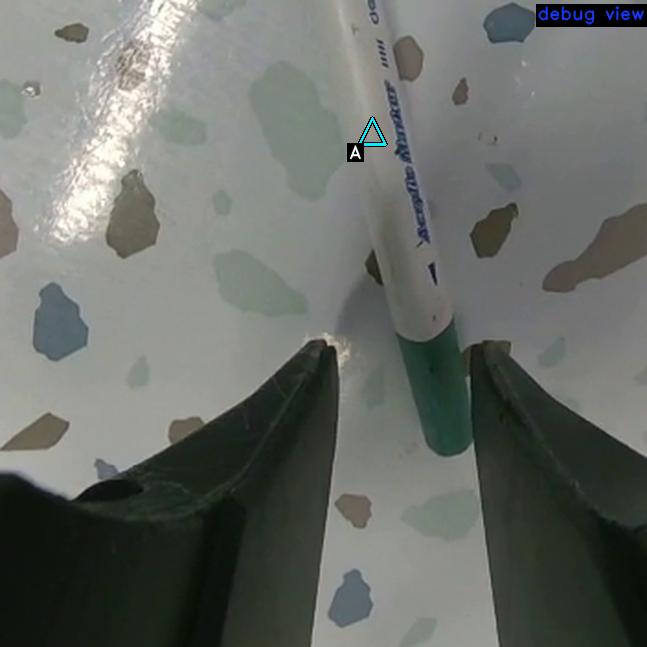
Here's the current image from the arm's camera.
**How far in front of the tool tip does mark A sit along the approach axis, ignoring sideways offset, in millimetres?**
About 32 millimeters.

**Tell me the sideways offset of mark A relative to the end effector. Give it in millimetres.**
I'd say 6 millimeters left.

